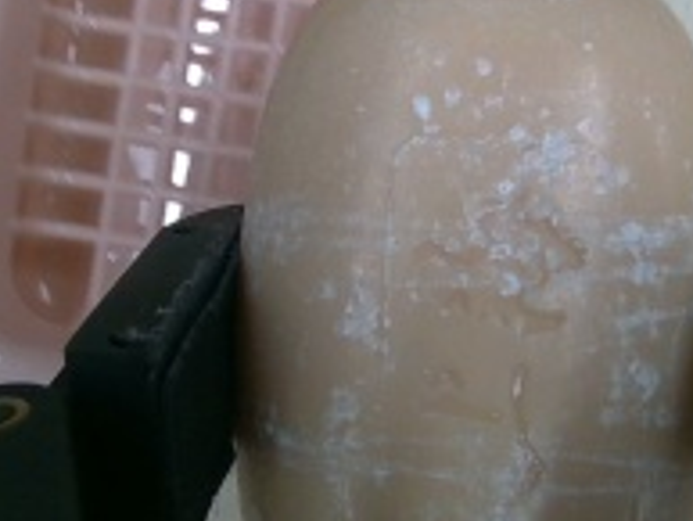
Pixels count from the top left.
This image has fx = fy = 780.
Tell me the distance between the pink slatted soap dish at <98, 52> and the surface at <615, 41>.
around 11.1 cm

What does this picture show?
It shows a close-up of a rounded tan object with pale, scuffed-looking marks, next to a black gripper finger and a pink plastic grid.

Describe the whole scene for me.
A smooth, rounded tan object with whitish marks and wet-looking patches fills much of the view. A black gripper finger is beside it on the left. Behind them is a pink plastic item with a grid of openings and bright glints showing through.

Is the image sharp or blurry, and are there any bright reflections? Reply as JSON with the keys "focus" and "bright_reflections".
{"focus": "blurry", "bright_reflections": true}

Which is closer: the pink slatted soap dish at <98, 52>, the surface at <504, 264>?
the surface at <504, 264>

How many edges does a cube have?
A cube has 12 edges.

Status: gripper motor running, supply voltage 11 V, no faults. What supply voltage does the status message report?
The reported supply voltage is 11 V.

